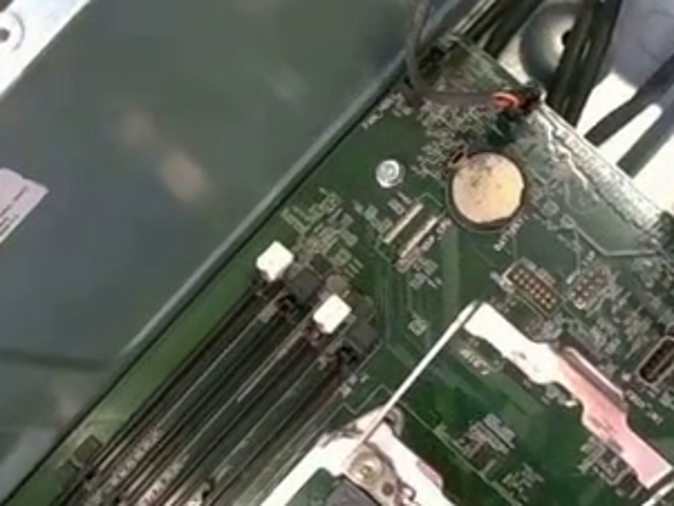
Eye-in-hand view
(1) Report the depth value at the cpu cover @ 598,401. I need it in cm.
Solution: That's 23.7 cm.
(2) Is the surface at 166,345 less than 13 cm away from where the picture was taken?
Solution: No
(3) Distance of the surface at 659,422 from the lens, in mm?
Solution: It's roughly 234 mm from the lens.
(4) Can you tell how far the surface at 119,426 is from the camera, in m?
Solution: It's roughly 0.247 m from the lens.
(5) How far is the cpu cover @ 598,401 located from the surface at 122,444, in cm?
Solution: Around 13.1 cm.
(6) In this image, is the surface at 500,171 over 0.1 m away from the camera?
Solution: Yes
